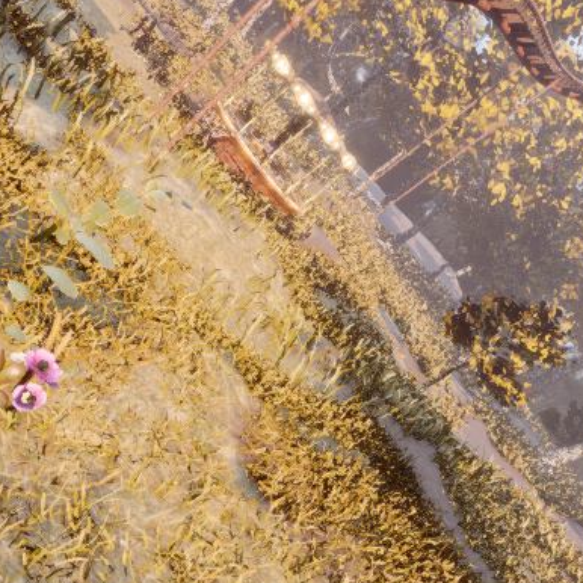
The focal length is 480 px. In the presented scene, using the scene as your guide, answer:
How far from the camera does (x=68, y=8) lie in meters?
18.4

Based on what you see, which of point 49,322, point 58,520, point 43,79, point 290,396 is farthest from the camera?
point 43,79

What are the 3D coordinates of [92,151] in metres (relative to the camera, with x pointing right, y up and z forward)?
(-4.83, 3.29, 12.03)

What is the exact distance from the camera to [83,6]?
69.0ft

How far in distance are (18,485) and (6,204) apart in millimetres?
3863

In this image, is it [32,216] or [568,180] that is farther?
[568,180]

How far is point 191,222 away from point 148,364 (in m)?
8.40

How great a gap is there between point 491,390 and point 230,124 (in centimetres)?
1849

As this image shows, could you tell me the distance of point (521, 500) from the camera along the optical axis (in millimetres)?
22983

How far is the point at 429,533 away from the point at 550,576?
909cm

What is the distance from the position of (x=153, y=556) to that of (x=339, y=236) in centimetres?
3209

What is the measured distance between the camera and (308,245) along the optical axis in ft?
97.5

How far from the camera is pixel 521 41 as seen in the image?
25.8 meters

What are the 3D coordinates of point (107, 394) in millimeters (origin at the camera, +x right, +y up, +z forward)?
(-2371, -1349, 5980)

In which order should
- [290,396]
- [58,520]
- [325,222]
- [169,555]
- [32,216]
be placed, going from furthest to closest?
1. [325,222]
2. [290,396]
3. [32,216]
4. [169,555]
5. [58,520]

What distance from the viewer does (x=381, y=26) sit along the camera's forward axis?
81032mm

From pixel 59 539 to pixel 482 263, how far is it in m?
59.7

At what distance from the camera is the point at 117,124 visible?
47.5ft

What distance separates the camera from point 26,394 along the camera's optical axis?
14.3ft

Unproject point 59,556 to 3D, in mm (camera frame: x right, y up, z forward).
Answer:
(-2032, -2321, 3840)

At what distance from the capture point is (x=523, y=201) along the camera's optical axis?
7395 centimetres

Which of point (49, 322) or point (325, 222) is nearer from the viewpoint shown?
point (49, 322)

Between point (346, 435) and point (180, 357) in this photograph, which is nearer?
point (180, 357)
